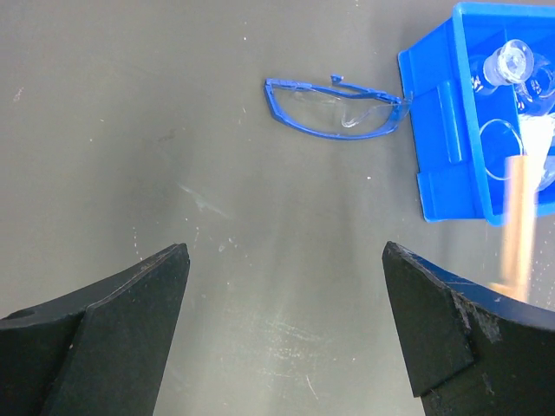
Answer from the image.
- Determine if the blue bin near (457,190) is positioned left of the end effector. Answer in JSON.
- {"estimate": false}
